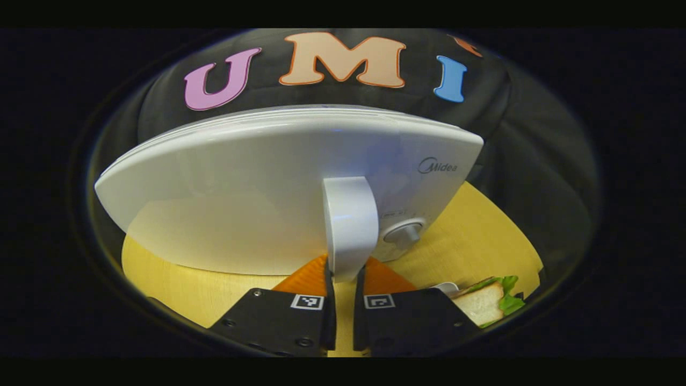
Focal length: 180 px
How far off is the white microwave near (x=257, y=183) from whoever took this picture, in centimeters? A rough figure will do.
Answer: About 8 centimeters.
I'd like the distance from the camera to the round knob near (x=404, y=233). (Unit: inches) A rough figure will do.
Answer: The round knob near (x=404, y=233) sits about 5 inches away.
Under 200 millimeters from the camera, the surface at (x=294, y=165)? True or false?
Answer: True.
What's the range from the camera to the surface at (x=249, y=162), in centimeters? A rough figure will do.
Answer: 7 centimeters, roughly.
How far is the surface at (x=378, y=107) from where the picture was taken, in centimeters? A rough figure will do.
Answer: Estimated at 48 centimeters.
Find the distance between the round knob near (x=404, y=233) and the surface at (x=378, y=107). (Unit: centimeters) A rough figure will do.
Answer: roughly 49 centimeters
